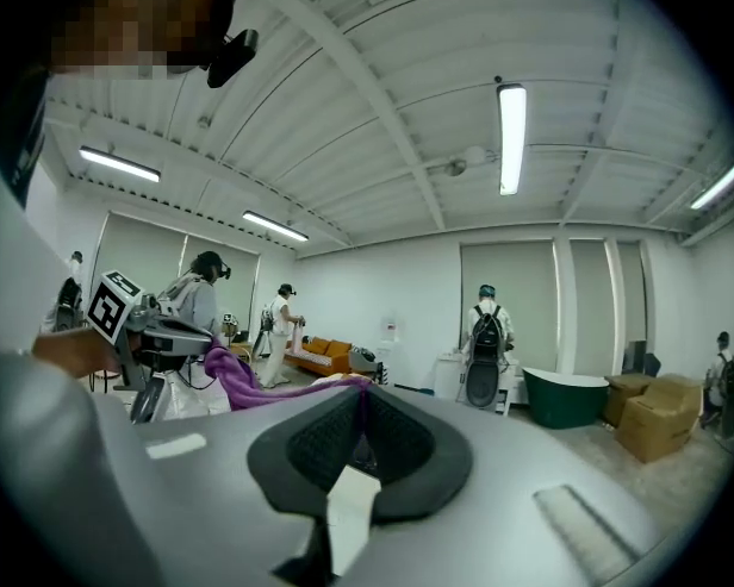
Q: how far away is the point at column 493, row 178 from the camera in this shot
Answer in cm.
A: 172.3
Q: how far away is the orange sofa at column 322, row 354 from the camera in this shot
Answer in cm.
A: 368.0
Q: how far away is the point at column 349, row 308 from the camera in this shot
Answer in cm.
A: 381.9
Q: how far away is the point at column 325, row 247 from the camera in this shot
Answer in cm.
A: 425.4
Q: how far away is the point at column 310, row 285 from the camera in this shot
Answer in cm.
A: 454.7
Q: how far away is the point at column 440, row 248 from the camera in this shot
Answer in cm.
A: 304.3
